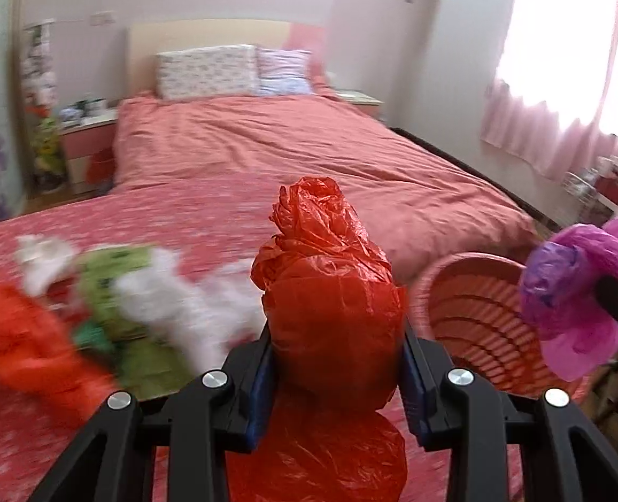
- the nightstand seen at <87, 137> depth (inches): 64
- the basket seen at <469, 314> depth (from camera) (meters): 0.50
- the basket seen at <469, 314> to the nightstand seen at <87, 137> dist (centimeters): 216
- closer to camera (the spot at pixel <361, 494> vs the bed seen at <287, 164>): spot at pixel <361, 494>
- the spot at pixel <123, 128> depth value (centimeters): 152
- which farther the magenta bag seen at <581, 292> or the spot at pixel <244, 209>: spot at pixel <244, 209>
